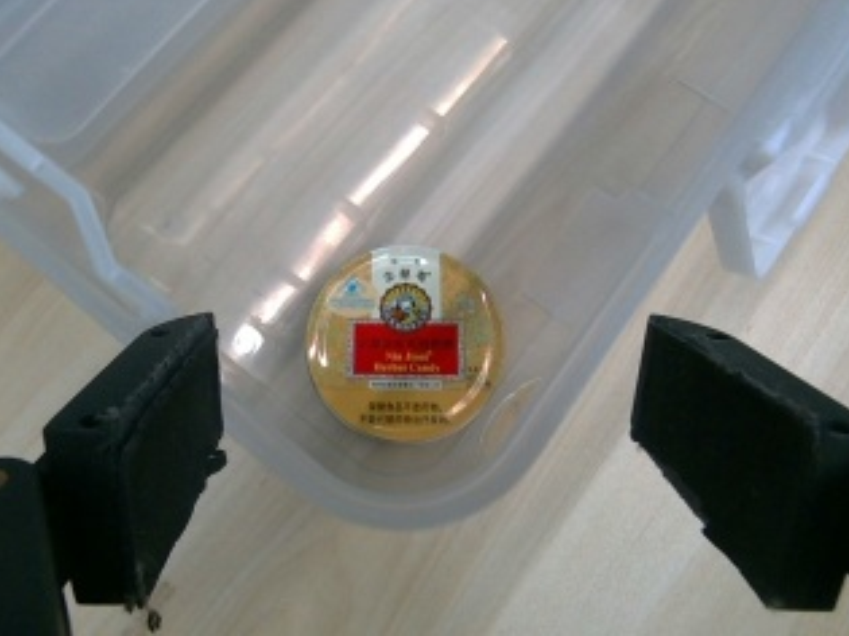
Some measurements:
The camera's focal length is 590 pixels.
Operator: Tell me how far into the scene the box at (198,141) sits, measured from the camera.
Robot: 253 millimetres
Operator: Tell me how wide the round candy tin at (402,332) is.
Robot: 68 millimetres
Operator: What's the depth to the round candy tin at (402,332)?
Robot: 203 millimetres
Operator: How far is the round candy tin at (402,332) from the box at (198,141)?
Robot: 129 millimetres
